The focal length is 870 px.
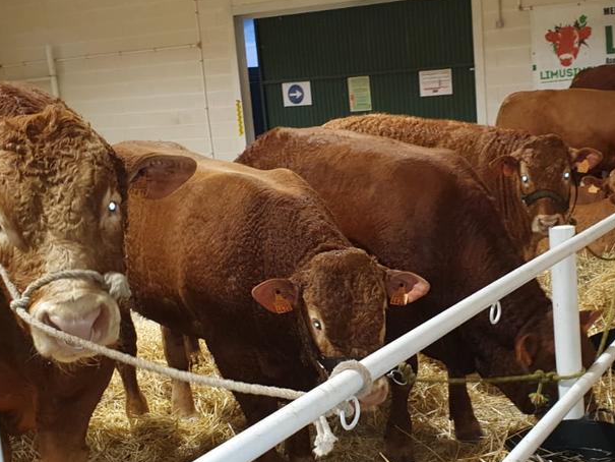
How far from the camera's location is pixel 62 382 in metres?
2.74

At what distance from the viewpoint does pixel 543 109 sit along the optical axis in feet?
26.6

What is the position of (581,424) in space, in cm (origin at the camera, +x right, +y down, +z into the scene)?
(91, 65, 282)

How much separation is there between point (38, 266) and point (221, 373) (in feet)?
5.16

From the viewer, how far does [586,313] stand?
3.28 metres

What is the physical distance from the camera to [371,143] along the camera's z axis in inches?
165

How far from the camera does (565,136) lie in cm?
795

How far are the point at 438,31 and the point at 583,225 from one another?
17.0ft

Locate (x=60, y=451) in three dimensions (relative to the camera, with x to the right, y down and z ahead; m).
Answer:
(-0.76, 0.69, 2.84)

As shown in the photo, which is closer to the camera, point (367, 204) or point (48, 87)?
point (367, 204)

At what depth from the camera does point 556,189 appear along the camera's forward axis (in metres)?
5.17

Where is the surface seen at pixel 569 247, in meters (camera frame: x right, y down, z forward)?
(0.80, 0.05, 2.60)

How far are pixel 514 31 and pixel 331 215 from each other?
751 centimetres

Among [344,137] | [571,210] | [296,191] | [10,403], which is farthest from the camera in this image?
[571,210]

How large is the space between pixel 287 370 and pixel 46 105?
53.1 inches

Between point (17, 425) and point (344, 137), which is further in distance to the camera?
point (344, 137)

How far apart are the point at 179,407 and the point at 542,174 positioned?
8.20ft

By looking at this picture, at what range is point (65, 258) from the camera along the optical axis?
2.16 metres

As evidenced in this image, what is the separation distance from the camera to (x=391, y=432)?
3525 millimetres

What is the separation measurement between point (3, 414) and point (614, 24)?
8665mm

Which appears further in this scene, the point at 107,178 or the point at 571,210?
the point at 571,210

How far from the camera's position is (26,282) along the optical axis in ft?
7.18

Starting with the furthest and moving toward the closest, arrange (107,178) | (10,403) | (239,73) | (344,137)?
(239,73) > (344,137) > (10,403) > (107,178)
